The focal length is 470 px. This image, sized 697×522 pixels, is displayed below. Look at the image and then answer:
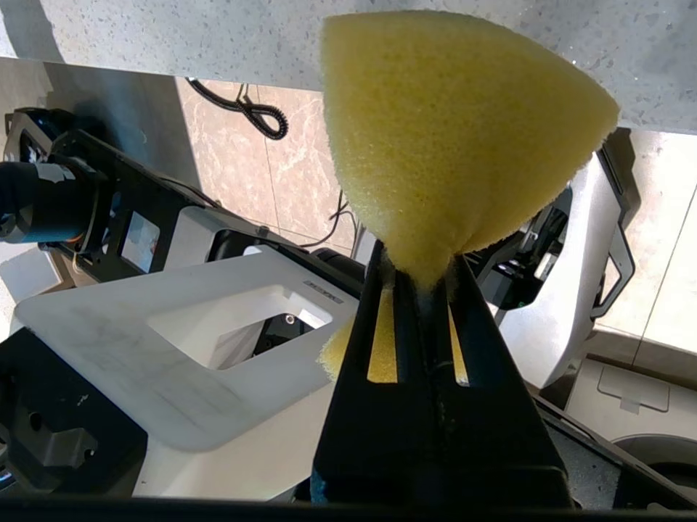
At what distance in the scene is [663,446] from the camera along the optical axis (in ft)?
3.074

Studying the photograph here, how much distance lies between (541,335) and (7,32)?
100.7 cm

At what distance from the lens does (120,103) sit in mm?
1951

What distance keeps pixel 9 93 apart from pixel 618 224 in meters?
2.830

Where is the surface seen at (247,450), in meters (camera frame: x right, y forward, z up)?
(-0.049, 0.231, -0.093)

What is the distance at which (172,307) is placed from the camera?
0.300 metres

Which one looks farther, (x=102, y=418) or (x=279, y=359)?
(x=279, y=359)

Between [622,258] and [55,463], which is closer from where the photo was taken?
[55,463]

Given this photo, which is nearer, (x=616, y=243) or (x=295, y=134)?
(x=616, y=243)

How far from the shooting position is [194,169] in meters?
1.862

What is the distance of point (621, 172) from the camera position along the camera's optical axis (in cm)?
98.3

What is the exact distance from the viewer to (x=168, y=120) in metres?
1.816

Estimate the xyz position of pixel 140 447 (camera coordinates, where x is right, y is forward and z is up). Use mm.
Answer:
(-87, 201, -79)

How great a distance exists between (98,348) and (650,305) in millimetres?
1192

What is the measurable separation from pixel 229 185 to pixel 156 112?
419 mm

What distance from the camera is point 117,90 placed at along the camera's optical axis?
192.3 centimetres

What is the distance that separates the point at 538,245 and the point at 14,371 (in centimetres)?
99.4

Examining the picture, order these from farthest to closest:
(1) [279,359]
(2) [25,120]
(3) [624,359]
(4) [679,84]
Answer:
(2) [25,120] → (3) [624,359] → (1) [279,359] → (4) [679,84]

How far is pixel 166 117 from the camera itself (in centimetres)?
182.3

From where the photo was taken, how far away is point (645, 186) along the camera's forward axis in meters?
0.971

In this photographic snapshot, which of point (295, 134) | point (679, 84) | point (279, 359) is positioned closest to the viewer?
point (679, 84)

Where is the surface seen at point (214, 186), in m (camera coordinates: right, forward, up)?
(-0.513, 1.832, 0.287)

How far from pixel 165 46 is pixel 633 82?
0.332 metres
